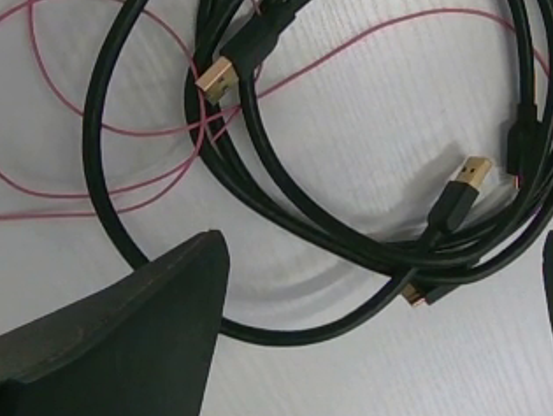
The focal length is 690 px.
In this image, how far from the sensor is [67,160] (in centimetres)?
24.0

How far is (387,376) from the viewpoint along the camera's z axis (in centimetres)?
27.9

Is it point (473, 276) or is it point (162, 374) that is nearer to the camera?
point (162, 374)

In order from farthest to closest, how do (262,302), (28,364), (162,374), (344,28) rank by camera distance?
(262,302) → (344,28) → (162,374) → (28,364)

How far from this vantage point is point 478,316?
0.278 meters

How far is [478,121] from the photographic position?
0.256m

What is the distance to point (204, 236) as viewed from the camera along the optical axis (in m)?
0.147

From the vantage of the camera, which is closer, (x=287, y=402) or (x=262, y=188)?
(x=262, y=188)

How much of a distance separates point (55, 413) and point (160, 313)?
0.034 m

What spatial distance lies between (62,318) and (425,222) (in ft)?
0.597

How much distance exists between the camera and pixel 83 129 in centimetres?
22.3

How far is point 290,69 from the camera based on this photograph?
241 mm

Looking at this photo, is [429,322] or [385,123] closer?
[385,123]

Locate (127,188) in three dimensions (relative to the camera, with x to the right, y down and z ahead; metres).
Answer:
(-0.049, -0.007, 0.244)

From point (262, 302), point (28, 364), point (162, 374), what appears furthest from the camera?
point (262, 302)

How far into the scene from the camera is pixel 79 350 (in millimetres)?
90

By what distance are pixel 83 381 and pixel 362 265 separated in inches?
6.71

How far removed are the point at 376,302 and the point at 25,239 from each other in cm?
12.0

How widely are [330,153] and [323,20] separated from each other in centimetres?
4.8

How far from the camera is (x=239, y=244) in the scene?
0.256 metres

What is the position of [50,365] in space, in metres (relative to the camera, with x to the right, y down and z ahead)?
(-0.025, 0.018, 0.085)

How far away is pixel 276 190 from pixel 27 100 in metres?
0.086

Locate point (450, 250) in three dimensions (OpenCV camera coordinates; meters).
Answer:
(0.066, 0.016, 0.255)
